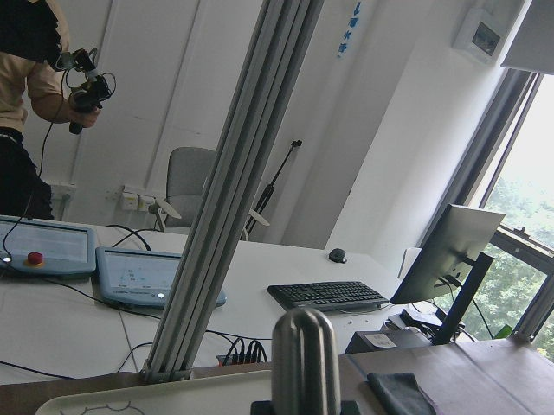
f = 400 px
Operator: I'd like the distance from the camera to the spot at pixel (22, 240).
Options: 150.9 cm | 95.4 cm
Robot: 95.4 cm
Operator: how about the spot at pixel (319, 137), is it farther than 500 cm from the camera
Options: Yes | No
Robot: No
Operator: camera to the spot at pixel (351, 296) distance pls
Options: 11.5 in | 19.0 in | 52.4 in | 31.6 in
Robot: 52.4 in
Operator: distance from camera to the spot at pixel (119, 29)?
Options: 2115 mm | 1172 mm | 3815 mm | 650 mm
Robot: 2115 mm
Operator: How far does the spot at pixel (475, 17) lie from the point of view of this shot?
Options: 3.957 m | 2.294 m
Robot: 2.294 m
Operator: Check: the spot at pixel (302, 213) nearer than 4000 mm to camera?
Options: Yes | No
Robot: Yes
